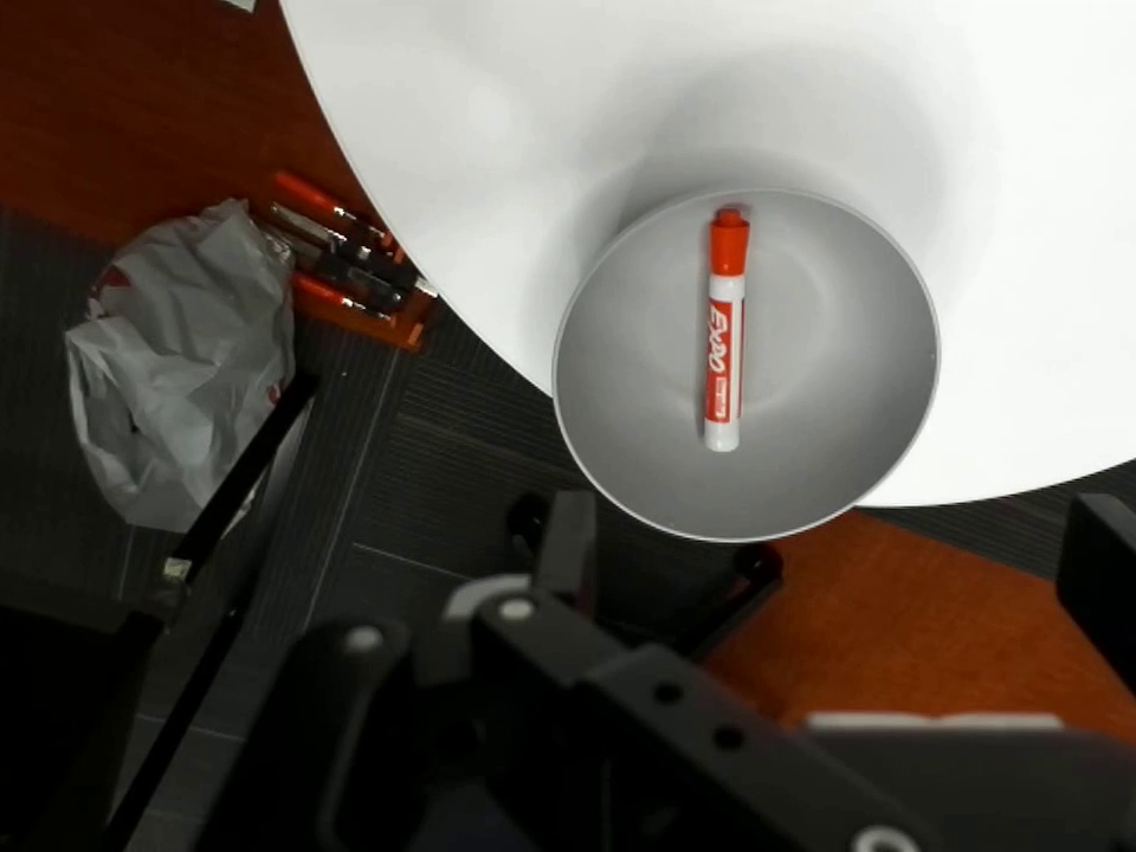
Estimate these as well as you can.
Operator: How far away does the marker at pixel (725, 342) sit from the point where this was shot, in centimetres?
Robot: ~41.2 cm.
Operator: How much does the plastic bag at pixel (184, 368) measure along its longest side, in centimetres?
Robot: ~34.2 cm.
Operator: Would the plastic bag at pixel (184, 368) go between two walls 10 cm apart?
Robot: Nope.
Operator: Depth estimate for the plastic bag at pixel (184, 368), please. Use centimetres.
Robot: ~92.7 cm.
